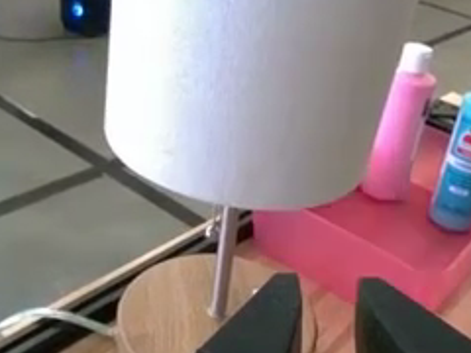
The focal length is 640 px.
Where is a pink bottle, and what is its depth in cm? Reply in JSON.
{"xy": [407, 110], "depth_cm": 63.3}
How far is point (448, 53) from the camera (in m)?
4.029
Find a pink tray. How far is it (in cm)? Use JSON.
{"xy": [358, 252], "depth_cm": 50.5}
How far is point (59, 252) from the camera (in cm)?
199.8
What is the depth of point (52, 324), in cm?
44.3
